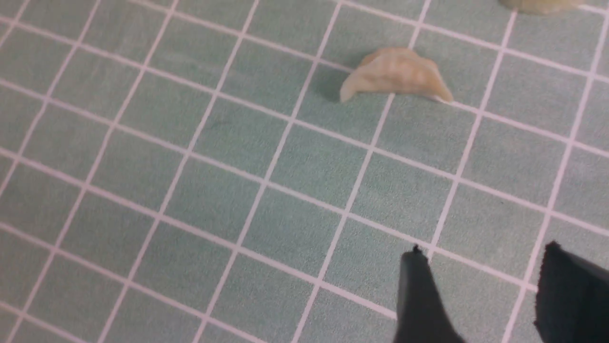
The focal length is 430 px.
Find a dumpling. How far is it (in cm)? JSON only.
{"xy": [394, 70], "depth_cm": 22.6}
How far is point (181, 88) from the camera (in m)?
0.263
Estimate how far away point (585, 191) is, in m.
0.225
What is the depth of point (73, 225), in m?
0.252
